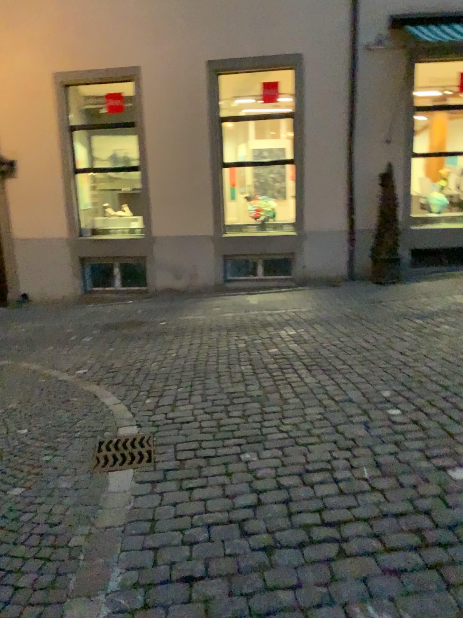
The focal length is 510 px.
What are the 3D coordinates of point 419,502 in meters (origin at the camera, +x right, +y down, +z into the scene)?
(0.92, 0.98, 2.49)

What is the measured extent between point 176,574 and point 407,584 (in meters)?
0.92

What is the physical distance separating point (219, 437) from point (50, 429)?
1.27 m

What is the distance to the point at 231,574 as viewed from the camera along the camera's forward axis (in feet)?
6.87

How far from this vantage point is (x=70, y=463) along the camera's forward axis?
318cm

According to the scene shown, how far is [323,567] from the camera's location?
209cm

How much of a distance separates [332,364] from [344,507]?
2492 mm

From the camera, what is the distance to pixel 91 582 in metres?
2.11

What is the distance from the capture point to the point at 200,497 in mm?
2707

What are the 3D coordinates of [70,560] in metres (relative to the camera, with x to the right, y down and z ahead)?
(-0.71, 1.13, 2.24)

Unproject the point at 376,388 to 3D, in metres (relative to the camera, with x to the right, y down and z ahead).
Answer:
(1.20, 0.71, 4.19)

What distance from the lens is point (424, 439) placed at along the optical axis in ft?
10.4

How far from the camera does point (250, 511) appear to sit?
8.31ft

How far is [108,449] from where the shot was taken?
11.1ft

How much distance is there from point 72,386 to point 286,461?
251 cm

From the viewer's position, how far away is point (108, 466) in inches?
123

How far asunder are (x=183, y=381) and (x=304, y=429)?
162 cm
